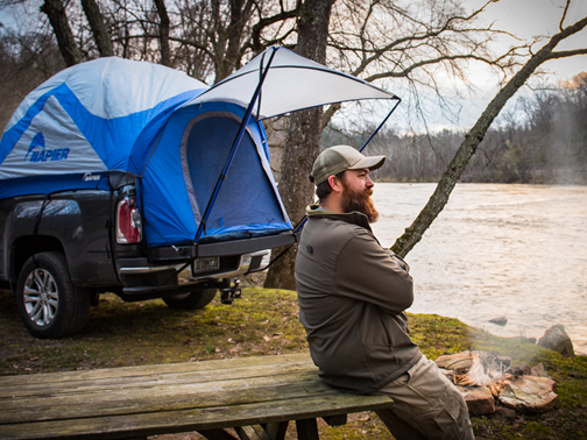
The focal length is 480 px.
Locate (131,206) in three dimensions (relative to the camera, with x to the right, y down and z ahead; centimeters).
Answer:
(-144, -12, 417)

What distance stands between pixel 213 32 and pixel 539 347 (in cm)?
1055

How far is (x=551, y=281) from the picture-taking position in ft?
43.6

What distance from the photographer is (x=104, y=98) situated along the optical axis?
4.59 metres

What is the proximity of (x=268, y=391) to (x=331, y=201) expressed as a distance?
100 centimetres

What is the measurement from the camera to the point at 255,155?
17.5 ft

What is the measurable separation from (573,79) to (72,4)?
10.7 meters

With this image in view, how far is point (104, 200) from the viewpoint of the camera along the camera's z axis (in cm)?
422

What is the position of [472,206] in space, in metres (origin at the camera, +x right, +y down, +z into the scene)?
(10.94, -0.82, 29.83)

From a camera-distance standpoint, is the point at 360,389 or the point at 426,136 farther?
the point at 426,136

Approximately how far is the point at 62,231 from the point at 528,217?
24.0 metres

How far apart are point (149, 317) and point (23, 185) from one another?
6.80 ft

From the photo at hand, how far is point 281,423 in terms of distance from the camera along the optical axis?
258 centimetres

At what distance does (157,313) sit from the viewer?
590 cm

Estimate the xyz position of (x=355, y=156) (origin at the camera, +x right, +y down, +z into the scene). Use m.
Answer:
(0.33, -0.34, 2.56)

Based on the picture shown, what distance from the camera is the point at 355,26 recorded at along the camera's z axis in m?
11.4

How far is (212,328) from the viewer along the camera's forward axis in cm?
533

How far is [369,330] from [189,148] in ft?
10.6

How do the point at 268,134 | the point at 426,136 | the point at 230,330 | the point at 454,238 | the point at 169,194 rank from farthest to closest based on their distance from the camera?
the point at 454,238, the point at 268,134, the point at 426,136, the point at 230,330, the point at 169,194

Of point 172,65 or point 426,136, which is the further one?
point 172,65

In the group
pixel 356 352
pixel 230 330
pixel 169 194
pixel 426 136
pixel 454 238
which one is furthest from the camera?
pixel 454 238

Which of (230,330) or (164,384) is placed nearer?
(164,384)

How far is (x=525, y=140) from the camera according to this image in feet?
40.9
